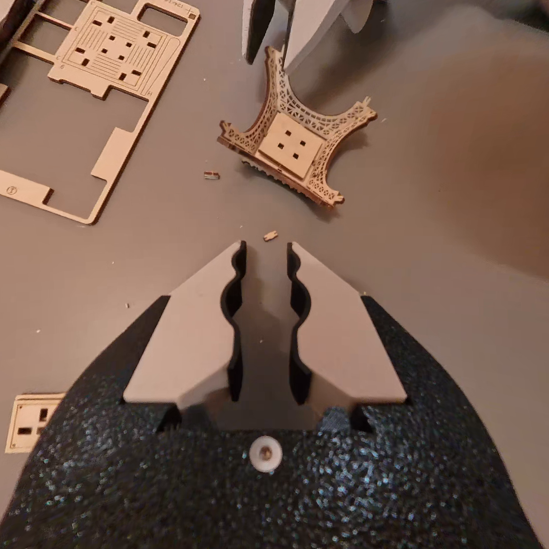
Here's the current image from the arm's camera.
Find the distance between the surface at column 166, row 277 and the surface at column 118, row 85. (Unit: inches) 5
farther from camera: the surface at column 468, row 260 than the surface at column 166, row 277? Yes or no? yes
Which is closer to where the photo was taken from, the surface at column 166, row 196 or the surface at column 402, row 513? surface at column 402, row 513
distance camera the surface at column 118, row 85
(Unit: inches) 6
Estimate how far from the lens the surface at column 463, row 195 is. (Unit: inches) 8
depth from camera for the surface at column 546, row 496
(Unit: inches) 6
